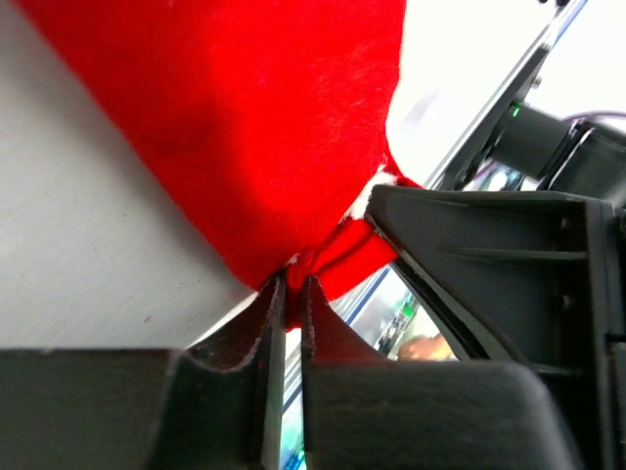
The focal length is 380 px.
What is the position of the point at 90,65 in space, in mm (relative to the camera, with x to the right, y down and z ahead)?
(-32, -25, 55)

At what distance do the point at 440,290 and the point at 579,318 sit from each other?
4.5 cm

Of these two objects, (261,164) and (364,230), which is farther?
(364,230)

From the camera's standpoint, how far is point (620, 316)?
0.394 ft

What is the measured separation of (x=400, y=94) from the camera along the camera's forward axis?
161 mm

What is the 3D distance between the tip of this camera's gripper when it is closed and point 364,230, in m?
0.035

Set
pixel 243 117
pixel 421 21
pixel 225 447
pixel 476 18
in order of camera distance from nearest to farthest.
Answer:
pixel 225 447
pixel 243 117
pixel 421 21
pixel 476 18

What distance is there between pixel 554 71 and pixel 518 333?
2.133 ft

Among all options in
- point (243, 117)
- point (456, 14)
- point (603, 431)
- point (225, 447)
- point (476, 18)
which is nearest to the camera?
point (225, 447)

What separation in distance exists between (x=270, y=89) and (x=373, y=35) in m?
0.037

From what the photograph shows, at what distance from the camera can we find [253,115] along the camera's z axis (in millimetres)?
87

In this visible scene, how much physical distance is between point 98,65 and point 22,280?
3.8 cm

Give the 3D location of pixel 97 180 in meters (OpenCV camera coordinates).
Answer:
(-0.037, -0.010, 0.066)

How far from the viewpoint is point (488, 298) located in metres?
0.135

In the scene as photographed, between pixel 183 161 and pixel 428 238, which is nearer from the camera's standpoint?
pixel 183 161

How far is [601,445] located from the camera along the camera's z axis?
0.109 metres

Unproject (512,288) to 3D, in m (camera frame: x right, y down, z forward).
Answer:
(0.072, 0.018, 0.136)

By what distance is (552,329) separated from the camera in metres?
0.131

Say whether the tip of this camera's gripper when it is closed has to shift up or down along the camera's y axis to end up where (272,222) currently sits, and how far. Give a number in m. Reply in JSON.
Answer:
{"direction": "up", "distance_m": 0.022}

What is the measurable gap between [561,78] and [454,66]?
0.549 m

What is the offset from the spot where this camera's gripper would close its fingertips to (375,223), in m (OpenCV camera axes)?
(0.031, -0.023, 0.004)

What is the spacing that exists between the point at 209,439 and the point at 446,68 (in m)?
0.197

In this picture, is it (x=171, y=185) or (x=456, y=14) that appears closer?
(x=171, y=185)

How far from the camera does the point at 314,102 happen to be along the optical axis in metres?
0.099

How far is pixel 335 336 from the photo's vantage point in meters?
0.088

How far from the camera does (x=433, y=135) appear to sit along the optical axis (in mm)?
245

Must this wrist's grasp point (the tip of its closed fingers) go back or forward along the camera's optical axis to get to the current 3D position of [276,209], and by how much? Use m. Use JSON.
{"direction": "back", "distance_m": 0.039}
